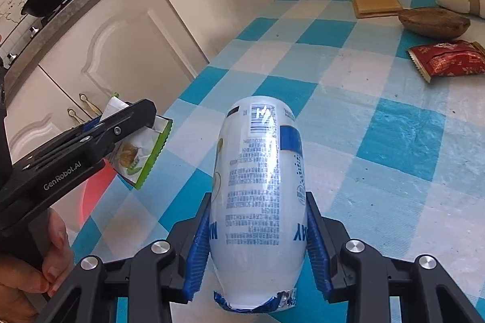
Operator: If the red wrapper were pushed directly away from the bottle located at (258, 216), would it move to the left or right in the image?
Robot: right
Operator: Would a hand coming straight in from the right edge of the frame pass the red wrapper's horizontal position before reaching the bottle located at (258, 216)'s?
Robot: yes
